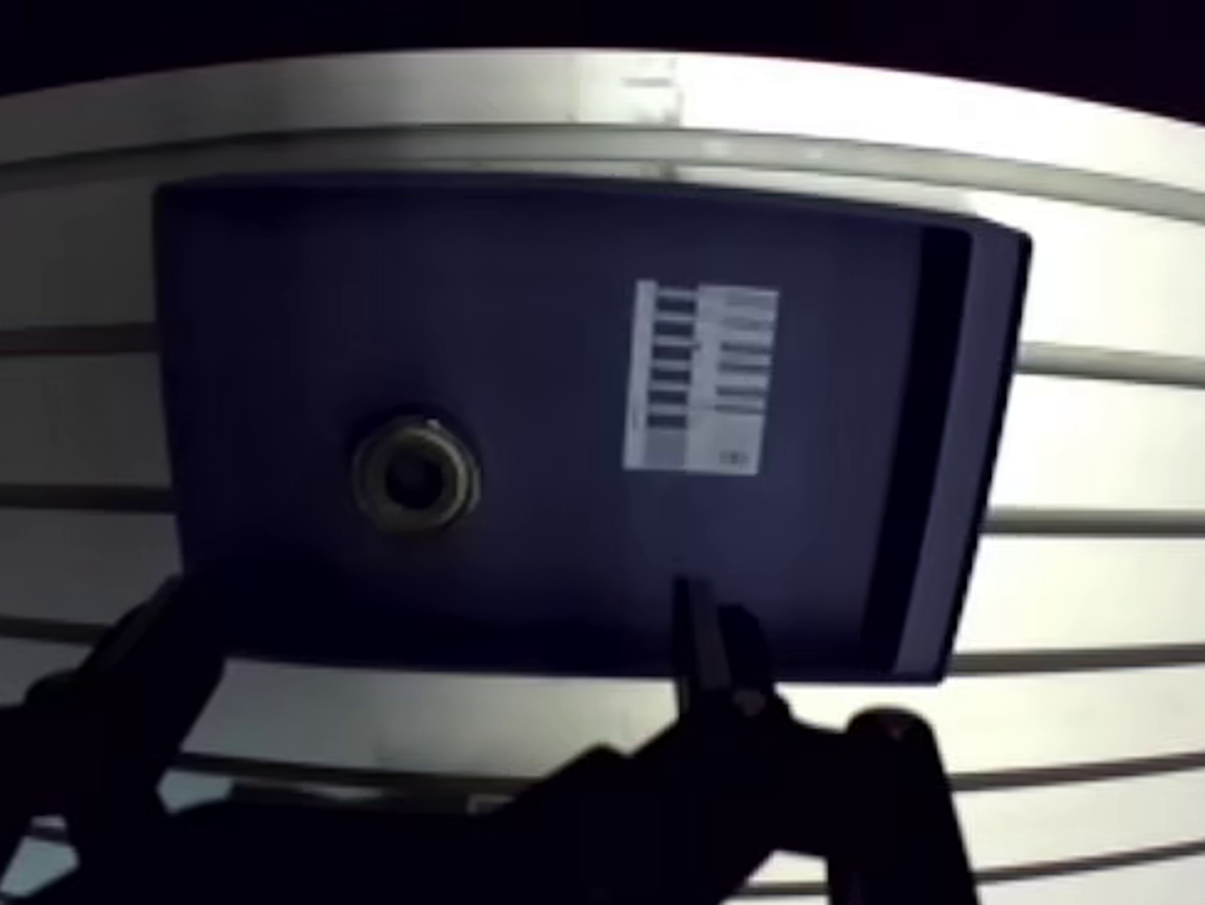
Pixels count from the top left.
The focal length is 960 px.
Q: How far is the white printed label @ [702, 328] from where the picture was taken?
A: Approximately 23.7cm.
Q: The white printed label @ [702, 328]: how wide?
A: Approximately 3.6cm.
